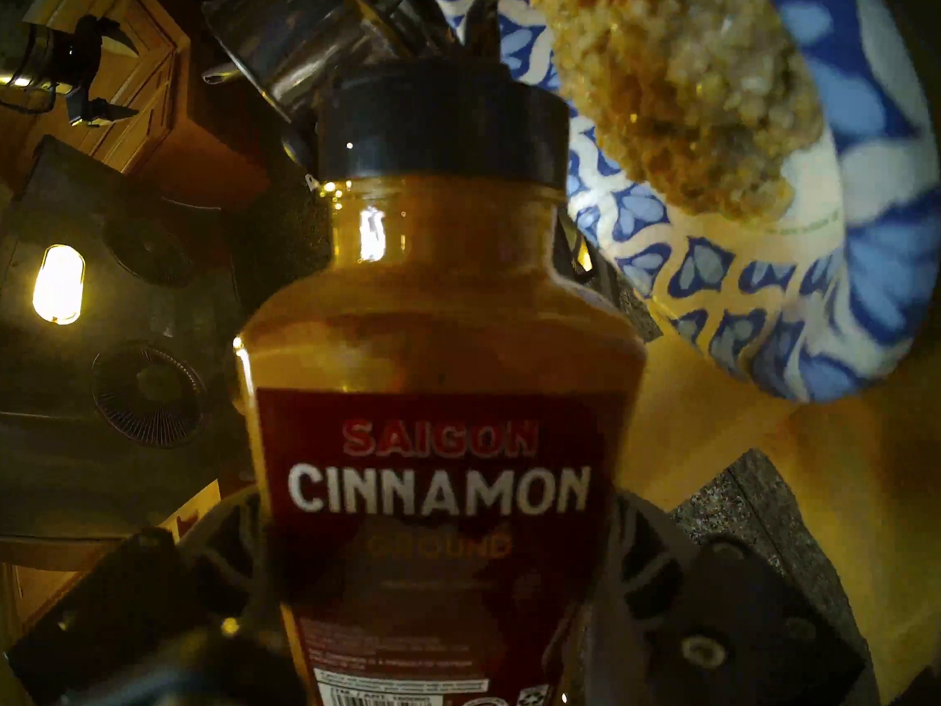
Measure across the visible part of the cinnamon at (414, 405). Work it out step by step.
True size ≈ 7.5 cm
Edges: (248, 433), (643, 368)
Apparent size = √((643 - 248)² + (433 - 368)²) = 400 px
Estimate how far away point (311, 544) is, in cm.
7.8
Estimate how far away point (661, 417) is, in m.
0.163
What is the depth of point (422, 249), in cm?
7.2
